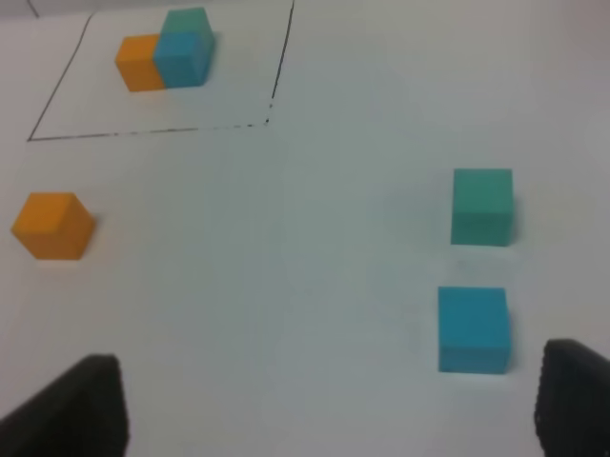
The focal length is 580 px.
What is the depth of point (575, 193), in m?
0.445
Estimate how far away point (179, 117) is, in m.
0.576
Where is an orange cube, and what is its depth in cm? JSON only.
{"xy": [53, 226], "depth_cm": 45.4}
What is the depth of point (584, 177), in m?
0.453
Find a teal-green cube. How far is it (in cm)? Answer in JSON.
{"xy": [483, 200], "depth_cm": 40.5}
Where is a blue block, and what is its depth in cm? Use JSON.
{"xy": [473, 314], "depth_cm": 35.5}
